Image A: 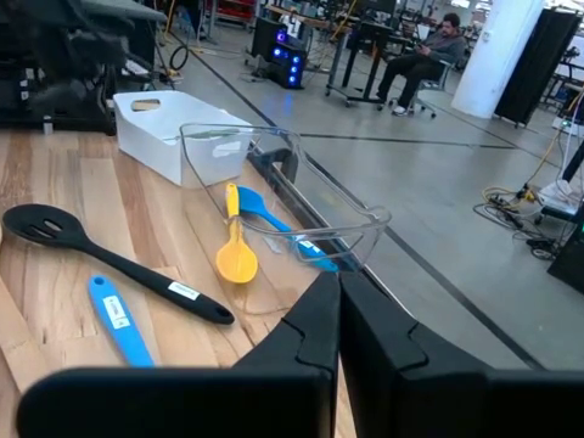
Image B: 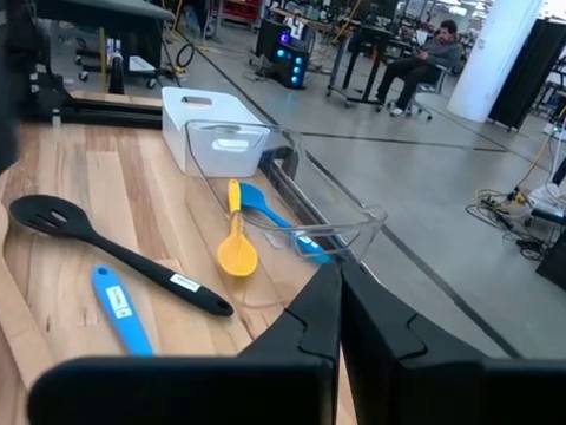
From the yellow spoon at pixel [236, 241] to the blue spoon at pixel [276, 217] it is nine centimetres.
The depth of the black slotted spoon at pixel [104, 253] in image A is forty centimetres.
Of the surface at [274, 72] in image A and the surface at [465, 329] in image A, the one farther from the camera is the surface at [274, 72] in image A.
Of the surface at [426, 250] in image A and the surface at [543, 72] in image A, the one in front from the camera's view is the surface at [426, 250] in image A.
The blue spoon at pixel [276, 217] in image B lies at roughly fifty-three centimetres from the camera.
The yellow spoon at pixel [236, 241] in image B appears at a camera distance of forty-six centimetres.
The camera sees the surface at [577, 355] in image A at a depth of one hundred eighty-three centimetres.
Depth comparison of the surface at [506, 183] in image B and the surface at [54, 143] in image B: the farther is the surface at [506, 183] in image B.
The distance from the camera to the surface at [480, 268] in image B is two hundred thirty-two centimetres.
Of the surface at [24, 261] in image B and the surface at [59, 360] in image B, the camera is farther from the surface at [24, 261] in image B.
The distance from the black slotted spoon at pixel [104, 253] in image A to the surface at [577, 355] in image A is two hundred nineteen centimetres.
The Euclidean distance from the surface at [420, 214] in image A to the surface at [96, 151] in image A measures two hundred forty-nine centimetres.
